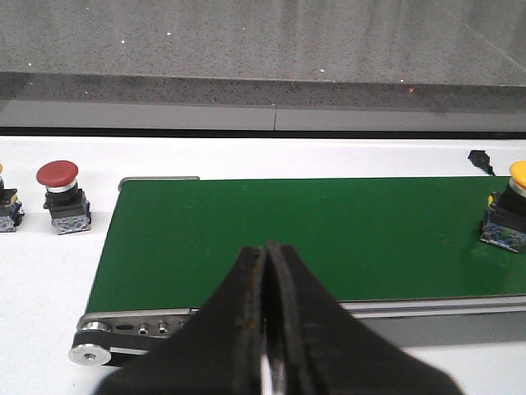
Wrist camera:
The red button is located 35.6 cm from the end effector's fingertips.
